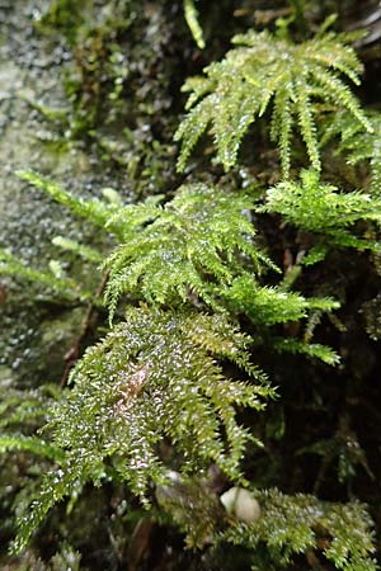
* **distance from camera to the small white pebble:** 8.9 cm.
* **camera range to pixel (13,465):** 9.9 cm.
* **point-to-point distance the small white pebble near (241,504)–pixel (28,362):** 3.6 cm.
* **Euclidean distance the dark green foliage near (150,405) to pixel (89,283):** 3.6 cm.
* **viewer distance to pixel (28,362):** 10.5 cm.
* **farther from camera (the dark green foliage near (150,405) vs pixel (351,421)):** Pixel (351,421).
* **d(pixel (351,421), pixel (13,465)):** 4.3 cm.
